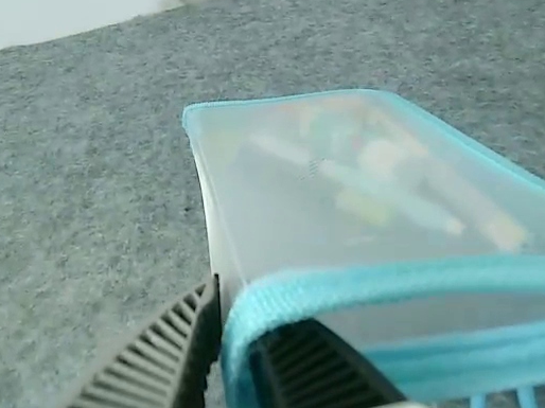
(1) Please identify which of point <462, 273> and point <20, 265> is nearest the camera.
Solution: Point <462, 273>.
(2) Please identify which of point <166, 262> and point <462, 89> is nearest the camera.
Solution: Point <166, 262>.
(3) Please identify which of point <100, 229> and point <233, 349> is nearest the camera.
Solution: Point <233, 349>.
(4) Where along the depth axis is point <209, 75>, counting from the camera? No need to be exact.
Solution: 345 mm.
